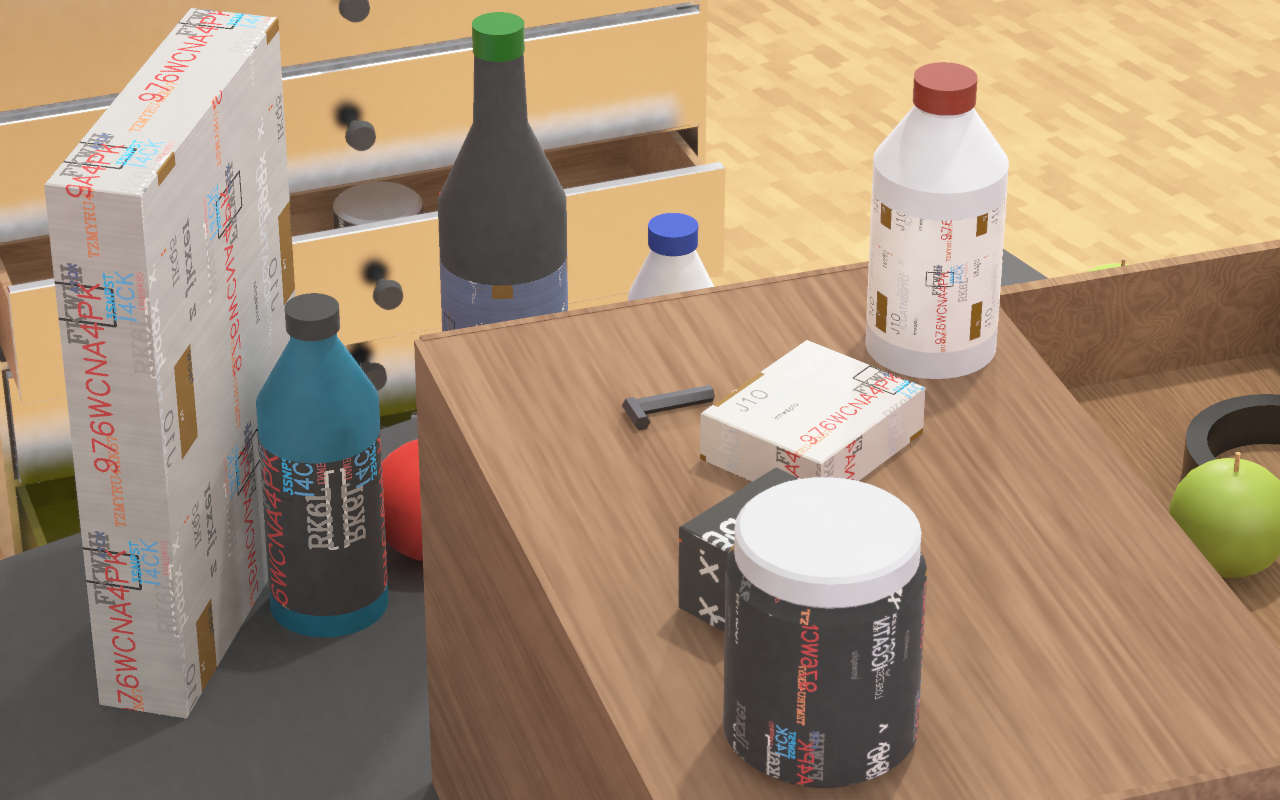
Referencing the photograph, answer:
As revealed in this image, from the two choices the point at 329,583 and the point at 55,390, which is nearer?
the point at 329,583

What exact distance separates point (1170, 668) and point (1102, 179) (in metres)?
2.463

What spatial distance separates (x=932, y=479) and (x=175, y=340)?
43.5 cm

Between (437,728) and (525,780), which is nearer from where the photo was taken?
(525,780)

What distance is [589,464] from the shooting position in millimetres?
1569

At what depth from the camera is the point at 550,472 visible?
5.127 feet

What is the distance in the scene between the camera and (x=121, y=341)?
1.732 metres

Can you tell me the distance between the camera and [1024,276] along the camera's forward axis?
227.2cm

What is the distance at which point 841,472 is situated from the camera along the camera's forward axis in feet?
5.051

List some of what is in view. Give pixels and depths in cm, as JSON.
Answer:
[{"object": "box", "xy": [812, 418], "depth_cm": 155.3}, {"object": "bottle", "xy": [937, 233], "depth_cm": 158.9}]

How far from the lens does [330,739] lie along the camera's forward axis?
184.4 cm

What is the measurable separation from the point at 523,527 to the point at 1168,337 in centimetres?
44.1

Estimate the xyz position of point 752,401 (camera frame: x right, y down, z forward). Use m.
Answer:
(0.052, 0.001, 1.565)

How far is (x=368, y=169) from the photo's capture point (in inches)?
119.37

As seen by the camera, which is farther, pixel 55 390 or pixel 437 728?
pixel 55 390

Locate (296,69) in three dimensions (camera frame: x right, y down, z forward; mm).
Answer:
(-330, -317, 3222)

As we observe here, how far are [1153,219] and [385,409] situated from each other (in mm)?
1037

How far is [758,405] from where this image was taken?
5.125ft
